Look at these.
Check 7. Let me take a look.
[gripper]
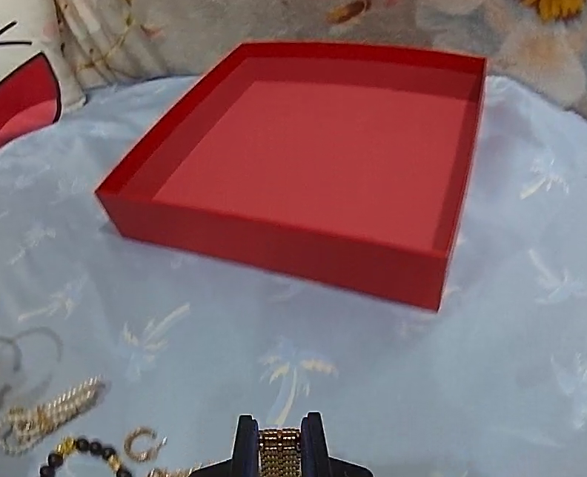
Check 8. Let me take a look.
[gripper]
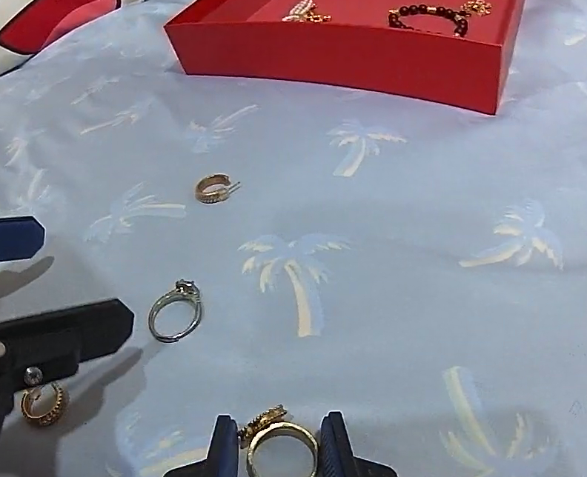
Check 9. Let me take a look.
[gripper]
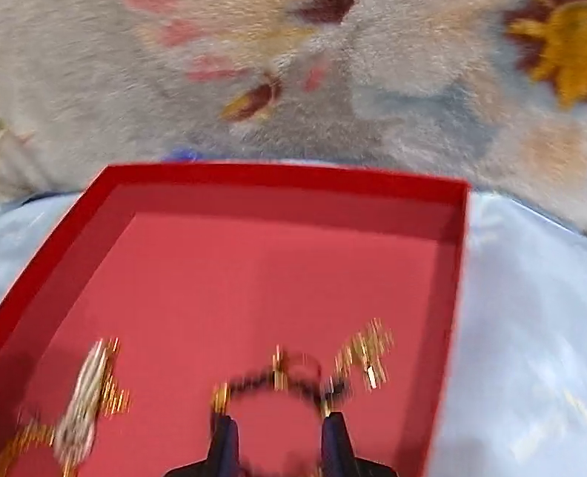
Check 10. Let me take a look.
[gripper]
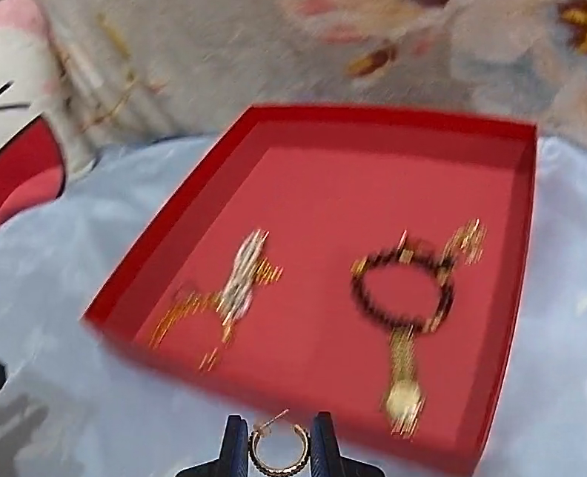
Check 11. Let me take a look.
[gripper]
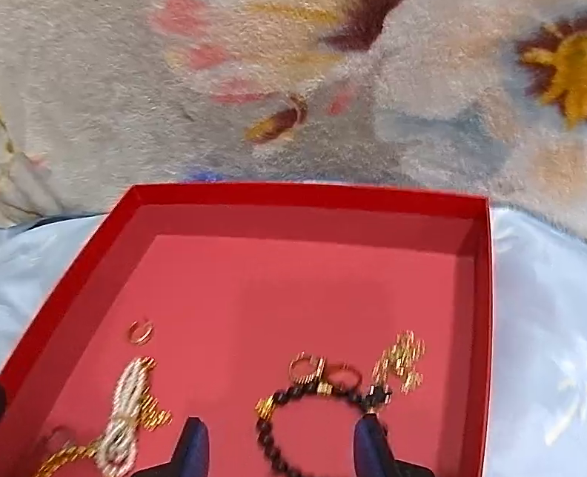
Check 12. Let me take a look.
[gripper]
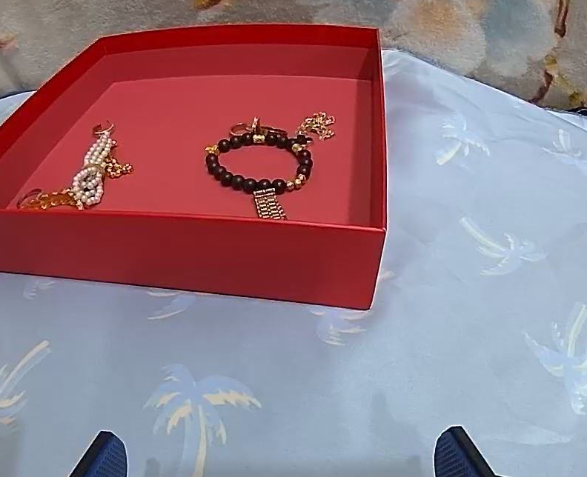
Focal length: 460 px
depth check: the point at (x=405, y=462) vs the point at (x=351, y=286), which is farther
the point at (x=351, y=286)

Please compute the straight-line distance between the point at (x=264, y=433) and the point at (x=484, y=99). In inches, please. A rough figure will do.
about 12 inches

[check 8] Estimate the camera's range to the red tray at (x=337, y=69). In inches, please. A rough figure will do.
about 11 inches

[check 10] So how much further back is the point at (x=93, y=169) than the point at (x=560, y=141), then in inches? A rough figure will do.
about 9 inches

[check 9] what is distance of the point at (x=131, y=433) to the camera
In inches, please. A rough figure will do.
about 8 inches

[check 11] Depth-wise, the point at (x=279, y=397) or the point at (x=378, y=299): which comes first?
the point at (x=279, y=397)

